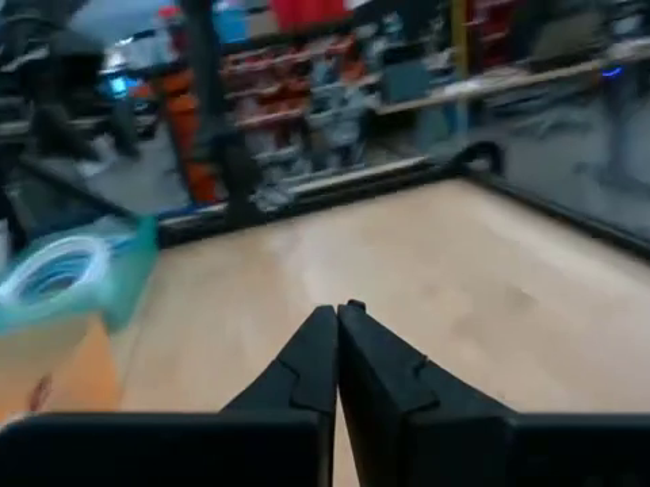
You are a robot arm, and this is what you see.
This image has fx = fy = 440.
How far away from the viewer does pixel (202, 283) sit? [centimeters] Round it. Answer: That's 55 cm.
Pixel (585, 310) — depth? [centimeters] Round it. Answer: I'd estimate 38 cm.
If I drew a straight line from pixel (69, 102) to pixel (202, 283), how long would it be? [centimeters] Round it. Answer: Straight line: 26 cm.
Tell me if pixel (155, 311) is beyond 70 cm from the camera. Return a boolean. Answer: false
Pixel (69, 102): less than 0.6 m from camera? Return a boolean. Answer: true
